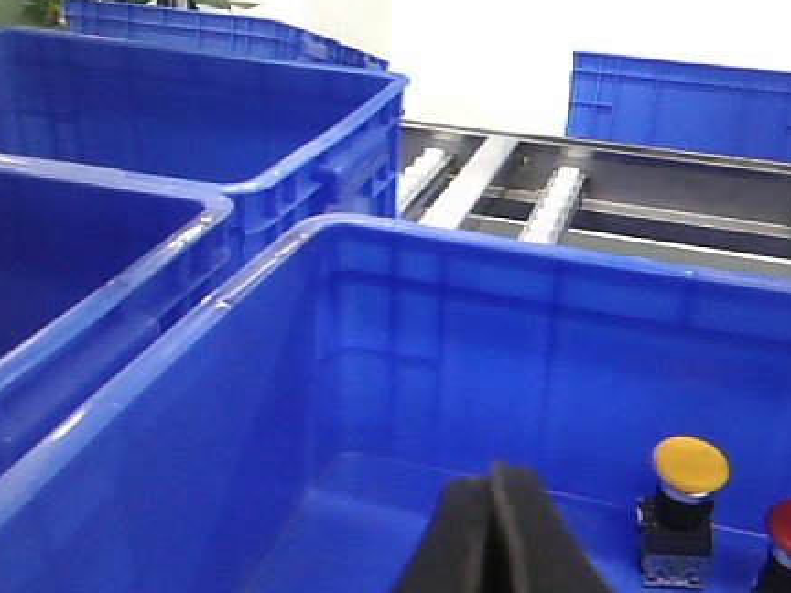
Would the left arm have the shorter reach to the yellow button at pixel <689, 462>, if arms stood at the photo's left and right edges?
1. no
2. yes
1
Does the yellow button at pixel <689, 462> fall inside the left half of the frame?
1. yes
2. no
2
